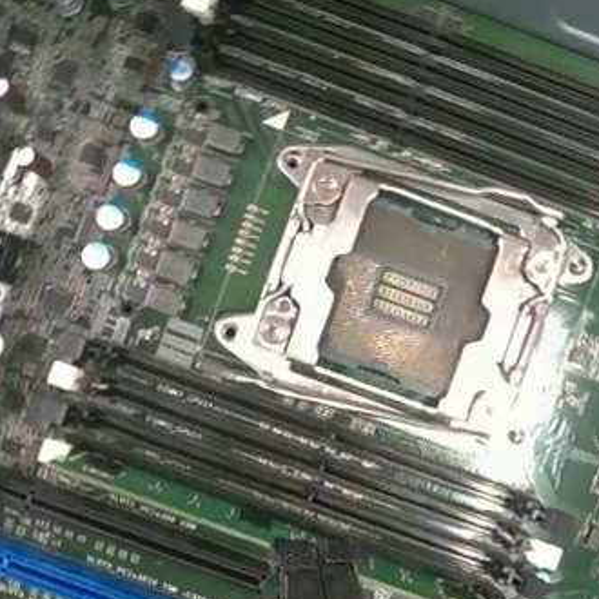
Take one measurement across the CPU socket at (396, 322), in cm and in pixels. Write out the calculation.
Physical size ≈ 7.5 cm
Edge pixels: (372, 416), (435, 179)
Size in the image = √((435 − 372)² + (416 − 179)²) = 245 px
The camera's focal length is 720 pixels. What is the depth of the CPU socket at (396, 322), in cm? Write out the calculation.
Depth = focal length × physical size ÷ size in the image = 720 × 7.5 ÷ 245 = 22.0 cm
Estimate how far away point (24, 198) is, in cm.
22.0
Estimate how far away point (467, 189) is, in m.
0.22
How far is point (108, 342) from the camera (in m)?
0.22
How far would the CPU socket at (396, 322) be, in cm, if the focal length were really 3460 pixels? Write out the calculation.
Depth = focal length × physical size ÷ size in the image = 3460 × 7.5 ÷ 245 = 105.9 cm
